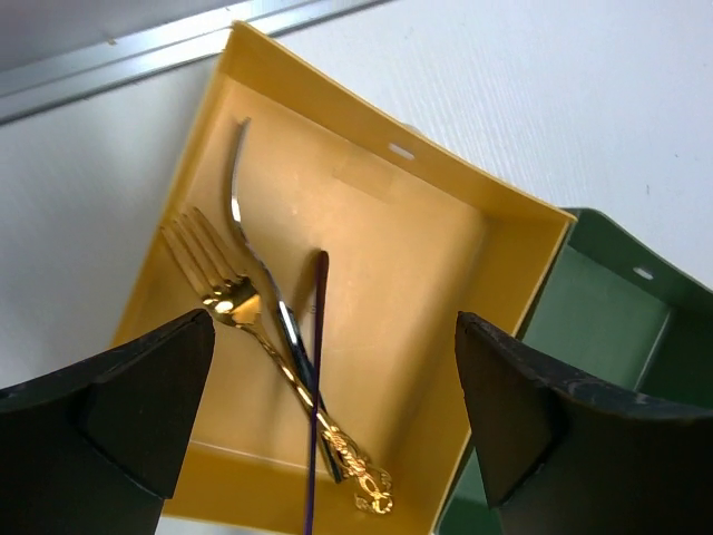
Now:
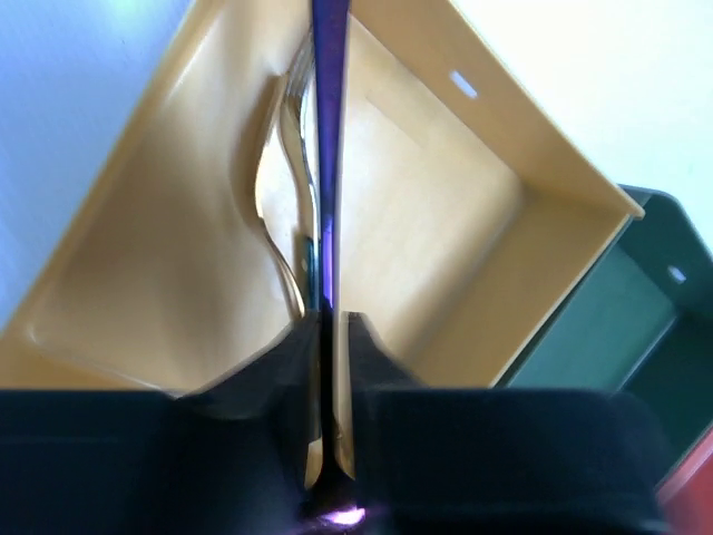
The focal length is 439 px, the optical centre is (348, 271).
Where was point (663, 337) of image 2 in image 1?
[663, 335]
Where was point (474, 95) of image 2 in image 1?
[412, 157]
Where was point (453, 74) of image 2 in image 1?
[391, 146]
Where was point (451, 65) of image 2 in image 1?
[387, 140]
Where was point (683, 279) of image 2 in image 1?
[650, 277]
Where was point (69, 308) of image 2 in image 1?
hidden
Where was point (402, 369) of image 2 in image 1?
on the gripper
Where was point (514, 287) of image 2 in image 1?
[492, 306]
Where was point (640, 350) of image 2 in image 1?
[644, 351]
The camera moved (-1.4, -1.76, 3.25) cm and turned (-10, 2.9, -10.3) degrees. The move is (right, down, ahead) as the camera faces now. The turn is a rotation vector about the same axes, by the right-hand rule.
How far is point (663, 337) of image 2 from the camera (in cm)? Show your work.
Same point in image 1: (663, 335)
Lens distortion: small
Corrected for the turn = (663, 335) rotated by (10, -2.9, 10.3) degrees = (616, 308)
Shift in x = 616 - 663 = -47 px
Pixels from centre = 616 - 348 = 268 px
Depth = (focal length × move right - pixels from centre × move ahead) / shift = (439 × (-1.4) - 268 × 3.25) / (-47) = (-614.6 - 871) / (-47) = -1485.6 / (-47) = 31.6 cm
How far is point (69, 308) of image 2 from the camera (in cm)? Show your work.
Same point in image 1: hidden, so can't triangulate
Depth ≈ 18.0 cm
